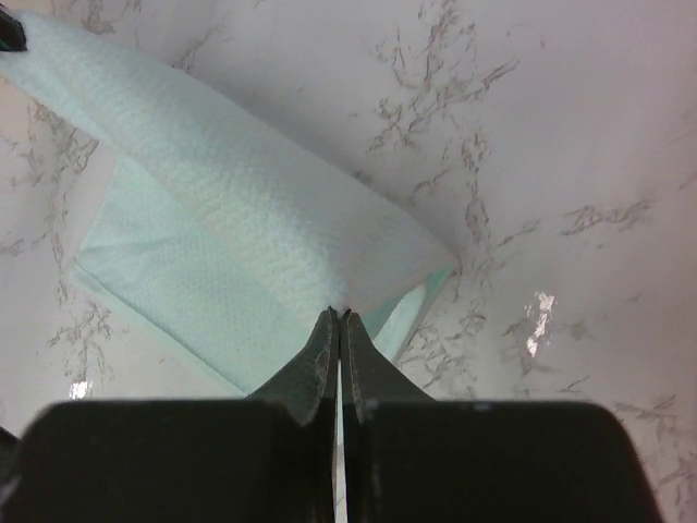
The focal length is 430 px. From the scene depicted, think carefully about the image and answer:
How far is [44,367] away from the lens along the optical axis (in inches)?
13.40

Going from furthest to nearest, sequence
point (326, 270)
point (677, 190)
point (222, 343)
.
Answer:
point (222, 343) → point (677, 190) → point (326, 270)

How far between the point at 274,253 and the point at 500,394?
142mm

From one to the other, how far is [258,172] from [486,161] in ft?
0.385

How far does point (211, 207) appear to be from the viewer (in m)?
0.167

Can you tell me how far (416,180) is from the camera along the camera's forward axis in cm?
22.8

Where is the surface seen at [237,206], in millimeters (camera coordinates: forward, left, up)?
(162, 41, 21)

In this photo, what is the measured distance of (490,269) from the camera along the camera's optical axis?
0.217 metres

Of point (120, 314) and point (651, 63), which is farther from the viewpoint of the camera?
point (120, 314)

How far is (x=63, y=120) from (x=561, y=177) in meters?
0.344

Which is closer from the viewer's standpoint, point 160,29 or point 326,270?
point 326,270

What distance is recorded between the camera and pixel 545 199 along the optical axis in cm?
20.7

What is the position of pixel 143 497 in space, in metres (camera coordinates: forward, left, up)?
(0.030, 0.014, -0.016)

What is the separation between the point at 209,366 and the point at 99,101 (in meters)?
0.170

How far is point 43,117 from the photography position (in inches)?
12.81

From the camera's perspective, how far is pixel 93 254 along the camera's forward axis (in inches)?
12.38

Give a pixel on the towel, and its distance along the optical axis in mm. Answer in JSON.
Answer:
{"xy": [218, 207], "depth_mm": 165}

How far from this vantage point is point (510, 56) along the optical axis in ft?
0.686
